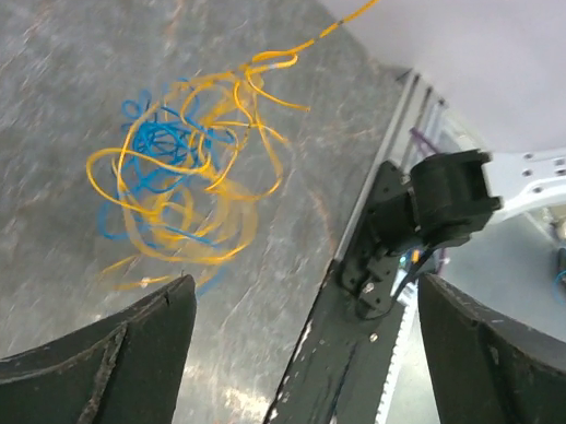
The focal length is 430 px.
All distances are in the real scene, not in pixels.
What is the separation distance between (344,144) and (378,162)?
5.7 centimetres

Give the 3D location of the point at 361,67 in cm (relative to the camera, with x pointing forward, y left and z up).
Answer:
(61.0, -11.1, 20.5)

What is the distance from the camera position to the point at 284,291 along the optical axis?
0.419 metres

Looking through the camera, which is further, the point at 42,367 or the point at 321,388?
the point at 321,388

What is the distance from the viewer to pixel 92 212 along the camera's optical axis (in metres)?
0.349

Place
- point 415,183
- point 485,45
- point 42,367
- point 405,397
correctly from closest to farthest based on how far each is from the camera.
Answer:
point 42,367 < point 415,183 < point 405,397 < point 485,45

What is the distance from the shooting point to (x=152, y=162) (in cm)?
39.1

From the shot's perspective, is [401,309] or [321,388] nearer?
[321,388]

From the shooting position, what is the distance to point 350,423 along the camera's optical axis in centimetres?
40.4

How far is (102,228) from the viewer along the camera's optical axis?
1.146 ft

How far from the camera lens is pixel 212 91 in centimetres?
45.4

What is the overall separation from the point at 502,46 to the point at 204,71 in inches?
16.81

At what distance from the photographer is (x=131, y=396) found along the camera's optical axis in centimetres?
9.7

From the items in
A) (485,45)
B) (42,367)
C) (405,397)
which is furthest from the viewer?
(485,45)

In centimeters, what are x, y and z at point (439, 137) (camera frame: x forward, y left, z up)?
(66.0, -24.5, 11.7)

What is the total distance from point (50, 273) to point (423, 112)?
0.554 m

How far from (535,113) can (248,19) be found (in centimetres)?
46.1

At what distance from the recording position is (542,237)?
73.9 centimetres

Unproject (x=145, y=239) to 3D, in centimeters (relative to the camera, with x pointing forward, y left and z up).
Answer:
(36.4, 11.4, -2.4)

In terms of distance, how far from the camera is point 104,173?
1.198 feet

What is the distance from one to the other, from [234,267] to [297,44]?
31.2cm

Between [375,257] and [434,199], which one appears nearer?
[434,199]

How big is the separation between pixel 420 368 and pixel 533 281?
1.088 feet
